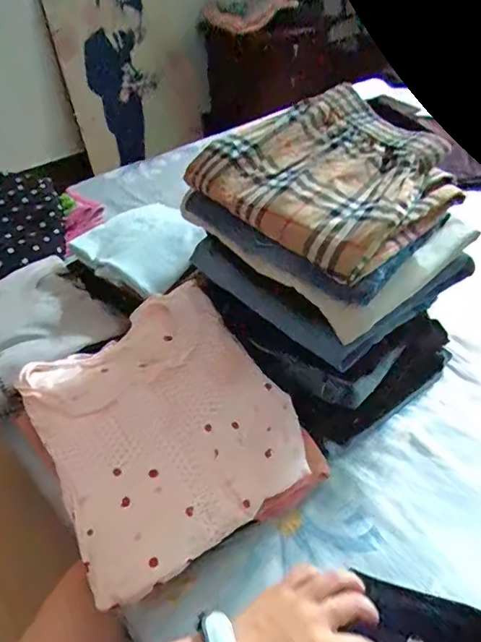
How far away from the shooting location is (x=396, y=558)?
0.491 meters

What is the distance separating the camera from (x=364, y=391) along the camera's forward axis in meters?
0.576

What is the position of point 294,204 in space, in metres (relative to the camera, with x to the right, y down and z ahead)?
(0.051, -0.111, 0.472)

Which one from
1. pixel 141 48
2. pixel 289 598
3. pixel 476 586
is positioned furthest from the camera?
pixel 141 48

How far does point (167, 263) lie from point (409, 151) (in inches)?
13.91

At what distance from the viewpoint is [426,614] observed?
0.435m

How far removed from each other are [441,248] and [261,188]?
0.700 ft

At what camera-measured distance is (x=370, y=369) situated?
22.52 inches

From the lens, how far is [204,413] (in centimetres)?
55.1

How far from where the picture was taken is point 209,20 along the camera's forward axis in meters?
2.022

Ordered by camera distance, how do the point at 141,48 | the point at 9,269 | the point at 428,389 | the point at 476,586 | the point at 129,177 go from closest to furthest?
1. the point at 476,586
2. the point at 428,389
3. the point at 9,269
4. the point at 129,177
5. the point at 141,48

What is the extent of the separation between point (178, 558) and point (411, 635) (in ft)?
0.705

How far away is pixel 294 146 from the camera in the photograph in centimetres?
53.2

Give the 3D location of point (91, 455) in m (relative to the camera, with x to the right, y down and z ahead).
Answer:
(-0.153, 0.138, 0.507)

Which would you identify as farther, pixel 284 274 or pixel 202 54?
pixel 202 54

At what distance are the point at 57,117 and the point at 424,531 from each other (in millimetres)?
2082

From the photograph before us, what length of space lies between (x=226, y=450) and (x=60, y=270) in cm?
42.8

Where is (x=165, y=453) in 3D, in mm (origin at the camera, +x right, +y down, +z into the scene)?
(-78, 138, 515)

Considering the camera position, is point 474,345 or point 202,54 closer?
point 474,345

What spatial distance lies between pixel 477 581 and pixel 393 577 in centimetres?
7.8

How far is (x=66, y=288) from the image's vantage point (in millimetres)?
742

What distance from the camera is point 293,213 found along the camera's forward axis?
46.6 cm

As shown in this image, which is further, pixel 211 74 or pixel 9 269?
pixel 211 74
